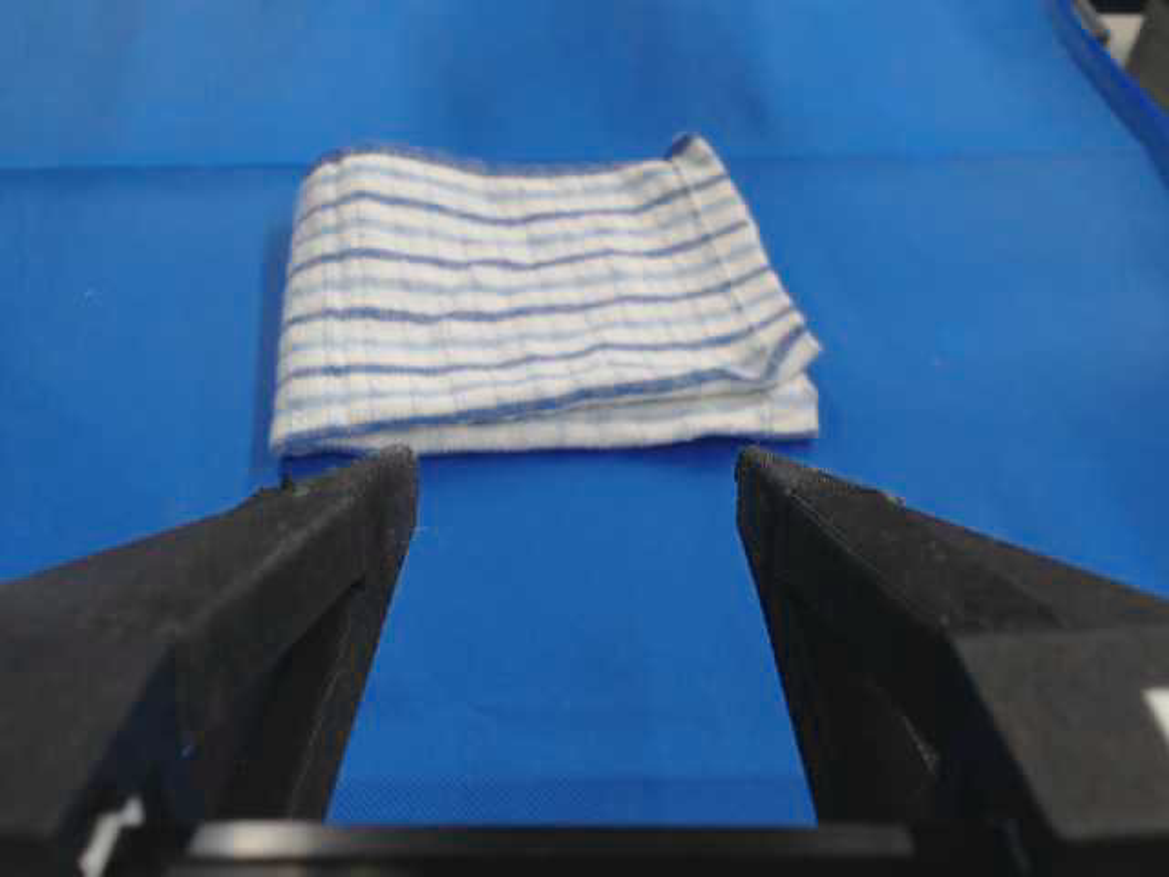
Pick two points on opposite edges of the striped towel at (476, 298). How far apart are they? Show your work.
Real span ≈ 17.5 cm
Endpoints: (285, 307), (780, 285)
Span in pixels = √((780 − 285)² + (307 − 285)²) = 495 px
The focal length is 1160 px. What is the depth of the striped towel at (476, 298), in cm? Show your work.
Depth = focal length × real span ÷ span in pixels = 1160 × 17.5 ÷ 495 = 41.0 cm
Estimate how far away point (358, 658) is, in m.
0.139
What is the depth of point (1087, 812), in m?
0.086
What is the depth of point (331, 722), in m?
0.131
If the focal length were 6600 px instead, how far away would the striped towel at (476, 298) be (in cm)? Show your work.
Depth = focal length × real span ÷ span in pixels = 6600 × 17.5 ÷ 495 = 233.3 cm
